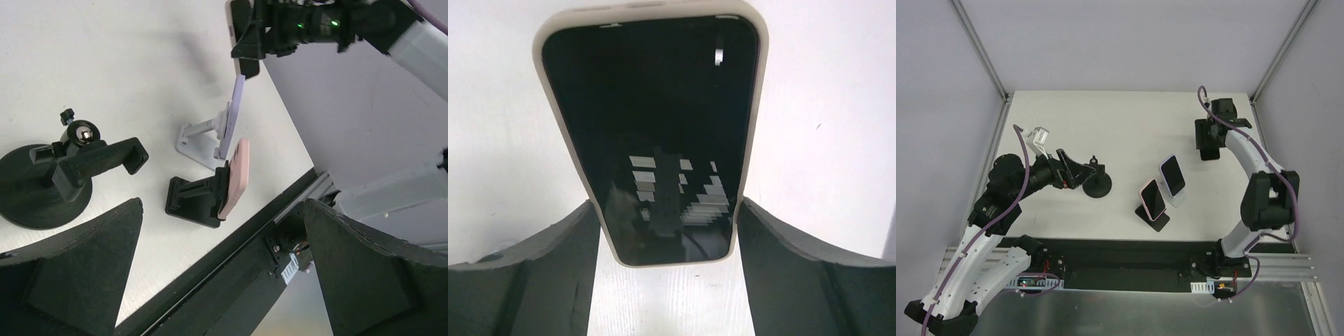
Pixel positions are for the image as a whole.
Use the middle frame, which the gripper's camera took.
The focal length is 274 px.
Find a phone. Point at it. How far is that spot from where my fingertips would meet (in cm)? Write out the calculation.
Where the fingertips would meet: pixel (670, 203), depth ≈ 14.9 cm
Phone: pixel (651, 126), depth ≈ 10.7 cm
Forward = object depth − fingertip depth = 10.7 − 14.9 = -4.2 cm
Right of the fingertips ≈ -0.7 cm
Down from the fingertips ≈ -3.5 cm
Total distance = √(forward² + right² + down²) = √((-4.2)² + (-0.7)² + (-3.5)²) = 5.5 cm
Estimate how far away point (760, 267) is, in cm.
10.9
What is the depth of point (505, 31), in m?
0.214
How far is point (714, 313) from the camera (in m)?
0.313
